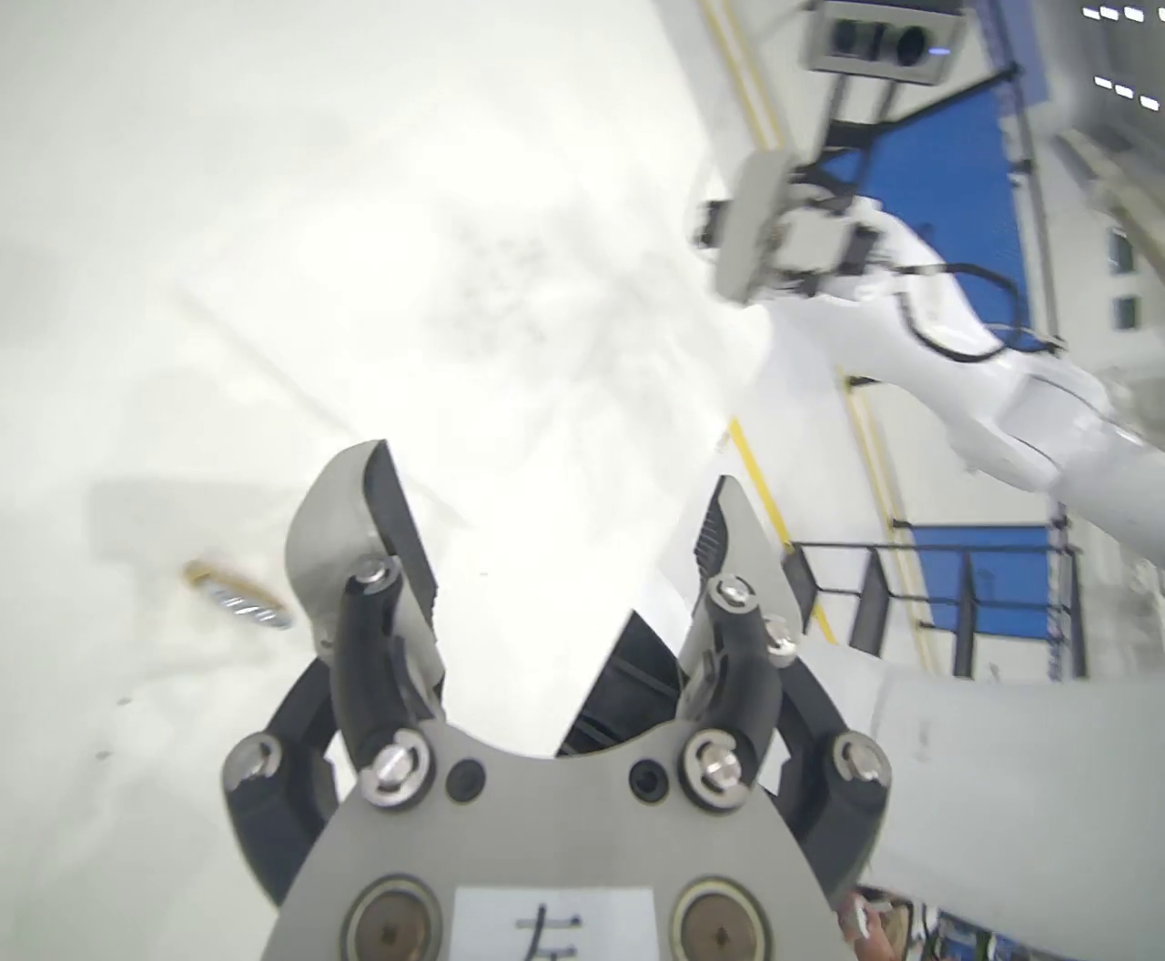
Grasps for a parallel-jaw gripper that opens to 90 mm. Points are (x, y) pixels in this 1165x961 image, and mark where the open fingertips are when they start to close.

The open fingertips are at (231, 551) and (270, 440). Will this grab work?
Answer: No

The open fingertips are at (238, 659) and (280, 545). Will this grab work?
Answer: Yes

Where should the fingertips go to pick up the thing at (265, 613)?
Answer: [[222, 631], [258, 561]]

